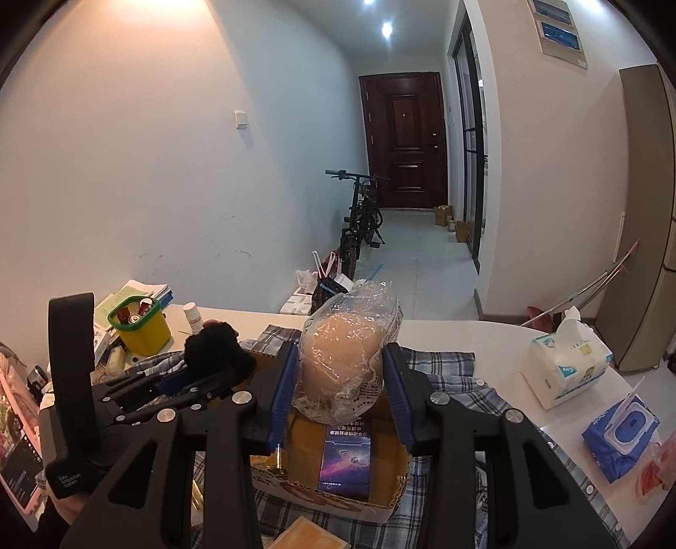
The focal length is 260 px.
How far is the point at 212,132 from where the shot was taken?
90.4 cm

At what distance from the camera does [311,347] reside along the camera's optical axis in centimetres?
11.4

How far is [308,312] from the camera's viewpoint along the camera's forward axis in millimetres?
1487

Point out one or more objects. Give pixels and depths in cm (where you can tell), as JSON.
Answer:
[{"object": "tissue pack", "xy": [564, 367]}, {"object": "dark blue carton", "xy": [344, 457], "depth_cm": 21.9}, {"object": "box", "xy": [304, 435], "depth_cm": 27.3}, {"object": "toy", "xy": [213, 344], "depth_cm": 18.7}, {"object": "clear plastic bag", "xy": [348, 359]}]

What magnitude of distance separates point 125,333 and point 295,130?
66.33 inches

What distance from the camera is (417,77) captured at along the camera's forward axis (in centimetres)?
272.9

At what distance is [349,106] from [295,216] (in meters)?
2.014

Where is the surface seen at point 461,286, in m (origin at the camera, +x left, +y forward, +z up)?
(-0.966, 1.855, -0.034)

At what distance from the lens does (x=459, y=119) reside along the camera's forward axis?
226.3 centimetres

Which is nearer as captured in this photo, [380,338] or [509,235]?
[380,338]

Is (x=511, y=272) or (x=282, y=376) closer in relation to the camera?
(x=282, y=376)

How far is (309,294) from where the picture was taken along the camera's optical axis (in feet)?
5.435

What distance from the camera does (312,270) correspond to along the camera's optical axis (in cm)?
200.6

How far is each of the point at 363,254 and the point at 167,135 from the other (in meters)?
2.068

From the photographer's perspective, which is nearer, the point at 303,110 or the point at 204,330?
the point at 204,330

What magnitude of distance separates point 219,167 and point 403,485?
121.4cm

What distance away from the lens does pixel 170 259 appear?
0.808 metres

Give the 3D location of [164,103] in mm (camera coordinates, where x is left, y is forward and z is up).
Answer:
(637, 626, 661)
